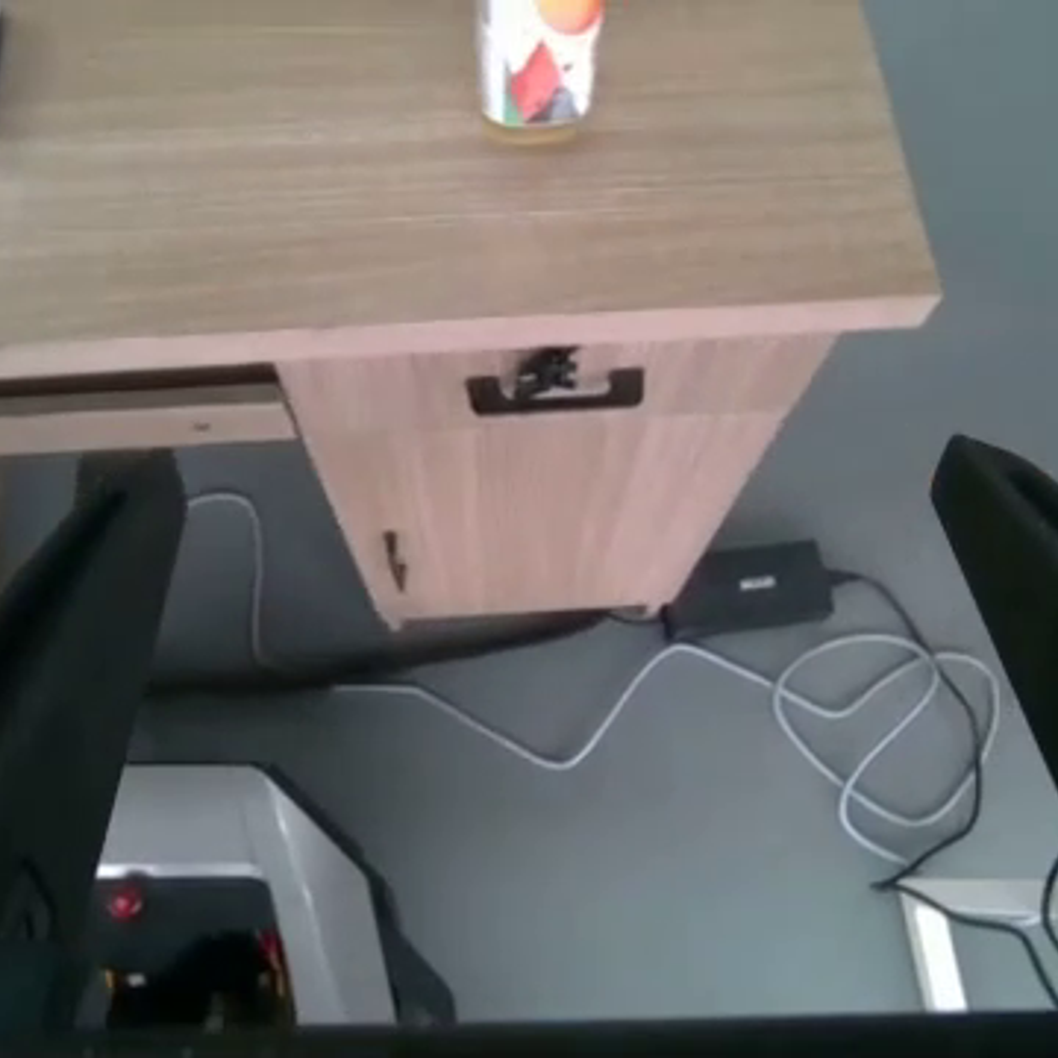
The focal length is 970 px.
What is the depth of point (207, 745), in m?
1.12
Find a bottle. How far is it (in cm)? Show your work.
Position in the image: (530, 42)
Edges: (480, 72), (595, 72)
Apparent size = 595 - 480 = 115 px
Physical size ≈ 5.8 cm
Distance from the camera = focal length · physical size / apparent size = 970 · 5.8 / 115 = 48.9 cm
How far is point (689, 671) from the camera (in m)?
1.18
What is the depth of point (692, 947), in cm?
107.2
